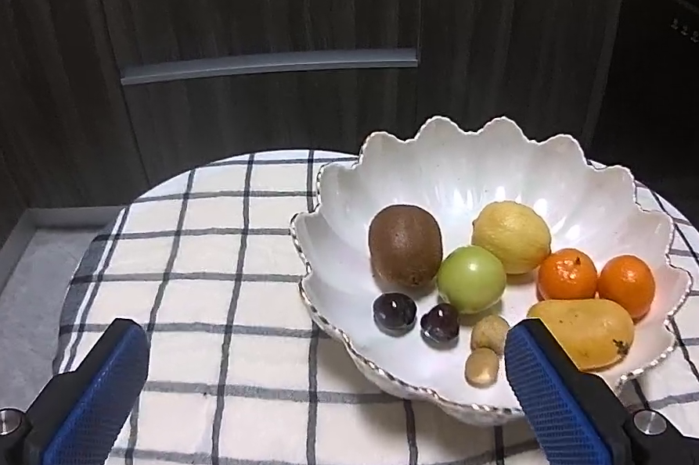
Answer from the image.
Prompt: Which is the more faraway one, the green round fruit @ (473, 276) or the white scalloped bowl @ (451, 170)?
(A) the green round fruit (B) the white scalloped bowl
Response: (B) the white scalloped bowl

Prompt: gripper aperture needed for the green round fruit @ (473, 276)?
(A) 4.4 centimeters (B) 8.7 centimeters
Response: (A) 4.4 centimeters

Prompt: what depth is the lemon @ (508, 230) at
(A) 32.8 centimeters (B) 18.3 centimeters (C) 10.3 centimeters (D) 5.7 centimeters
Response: (A) 32.8 centimeters

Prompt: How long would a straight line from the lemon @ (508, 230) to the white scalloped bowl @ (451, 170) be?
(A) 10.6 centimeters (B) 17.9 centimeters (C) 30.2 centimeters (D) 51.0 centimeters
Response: (A) 10.6 centimeters

